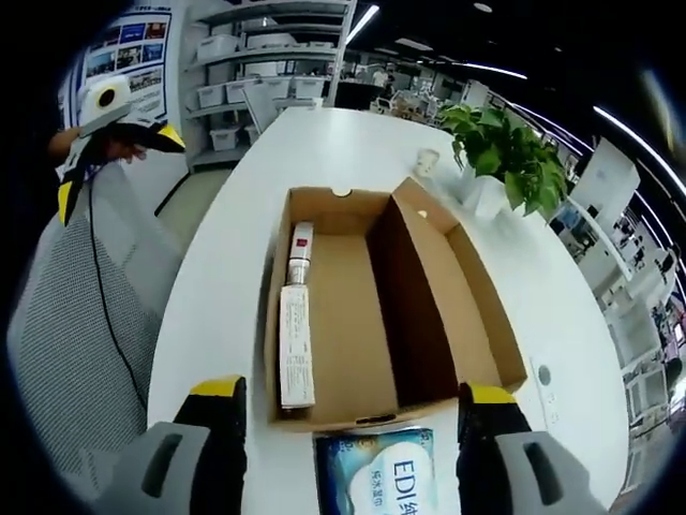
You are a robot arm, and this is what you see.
[request] Let me know the depth of the spot at pixel <381, 137>.
[reply] 82.5 cm
[request] Let me know the depth of the spot at pixel <224, 155>.
[reply] 185.4 cm
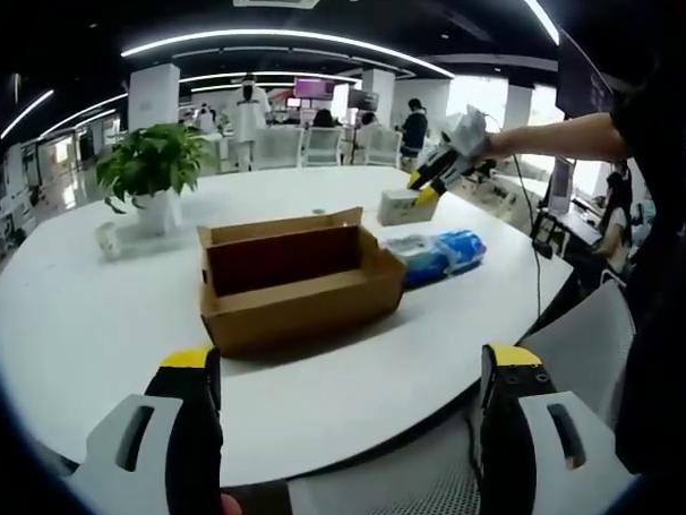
[request] Let me know the depth of the spot at pixel <508, 329>.
[reply] 35.5 cm
[request] Let me know the depth of the spot at pixel <385, 131>.
[reply] 281.1 cm
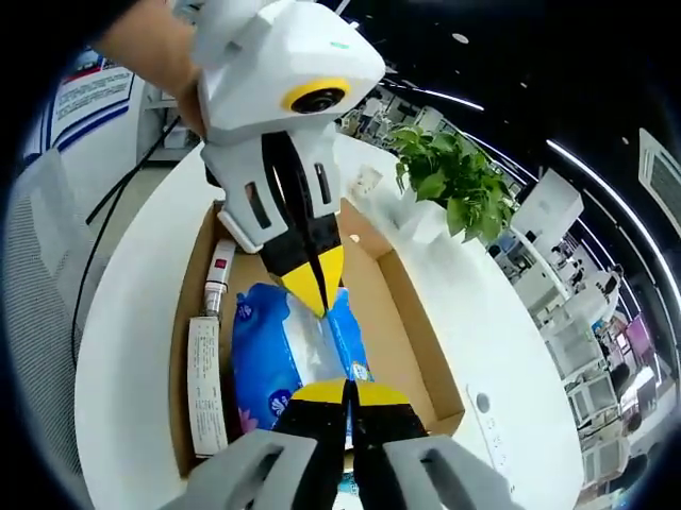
[request] Let me know the depth of the long white carton located at <205, 383>.
[reply] 13.0 cm
[request] Let me know the depth of the small tube located at <217, 285>.
[reply] 22.8 cm
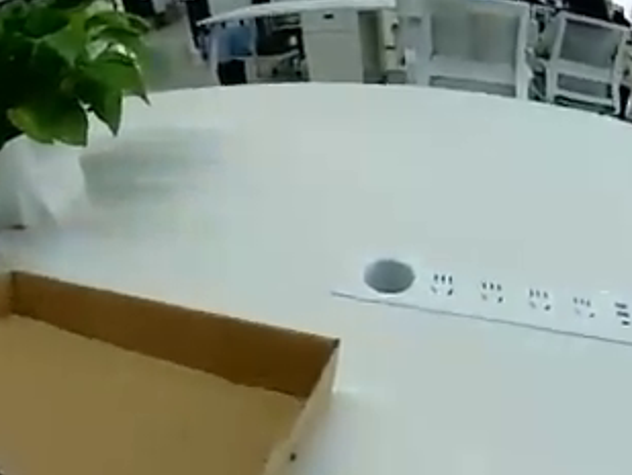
[request] Let me know the depth of the potted green plant located at <23, 97>.
[reply] 37.7 cm
[request] Let me know the depth of the spot at pixel <307, 301>.
[reply] 33.6 cm
